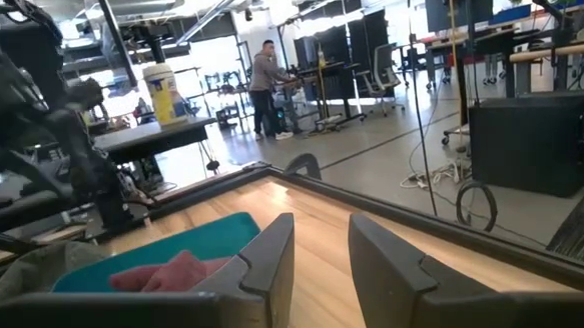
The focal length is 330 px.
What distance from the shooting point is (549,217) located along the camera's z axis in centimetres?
180.3

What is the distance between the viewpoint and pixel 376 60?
163.49 inches

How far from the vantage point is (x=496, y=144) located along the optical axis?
2.231 metres

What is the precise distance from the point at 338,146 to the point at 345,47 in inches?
59.82

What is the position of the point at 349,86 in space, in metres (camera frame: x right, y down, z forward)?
(0.822, -1.113, 4.675)

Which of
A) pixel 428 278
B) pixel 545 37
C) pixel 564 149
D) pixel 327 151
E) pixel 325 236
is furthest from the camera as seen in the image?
pixel 327 151

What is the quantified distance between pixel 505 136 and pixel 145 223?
2.329 metres

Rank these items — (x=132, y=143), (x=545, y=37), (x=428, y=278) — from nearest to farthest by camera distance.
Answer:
(x=428, y=278)
(x=132, y=143)
(x=545, y=37)

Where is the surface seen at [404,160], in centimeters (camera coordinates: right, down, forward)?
(105.2, -3.2, 302.8)

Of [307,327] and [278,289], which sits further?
[307,327]

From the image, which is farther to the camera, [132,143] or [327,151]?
[327,151]

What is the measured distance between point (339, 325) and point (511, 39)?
3.212m

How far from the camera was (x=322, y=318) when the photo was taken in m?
0.331

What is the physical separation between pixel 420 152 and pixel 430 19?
4.084ft

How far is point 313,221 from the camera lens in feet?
1.766

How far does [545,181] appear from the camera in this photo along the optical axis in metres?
2.044

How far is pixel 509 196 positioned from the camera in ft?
6.928

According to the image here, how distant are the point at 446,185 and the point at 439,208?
14.78 inches

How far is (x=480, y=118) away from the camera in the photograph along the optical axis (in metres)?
2.285

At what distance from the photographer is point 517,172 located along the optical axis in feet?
7.082

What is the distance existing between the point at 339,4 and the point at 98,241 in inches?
208.78

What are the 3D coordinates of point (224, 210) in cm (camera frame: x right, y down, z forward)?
(-13.9, 9.7, 67.2)
